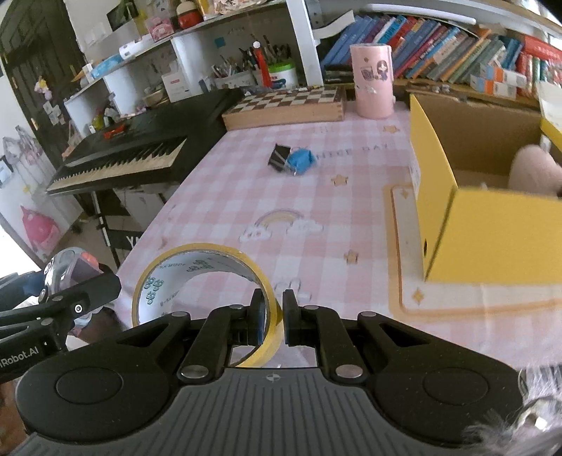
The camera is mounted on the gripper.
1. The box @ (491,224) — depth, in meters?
~0.152 meters
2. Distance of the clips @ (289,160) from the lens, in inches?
~15.9 inches
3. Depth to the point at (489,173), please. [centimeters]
~30.5 centimeters
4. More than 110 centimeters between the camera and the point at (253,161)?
no
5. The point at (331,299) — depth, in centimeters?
~24.8 centimeters
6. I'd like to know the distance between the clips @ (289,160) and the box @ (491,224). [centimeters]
~31.0 centimeters
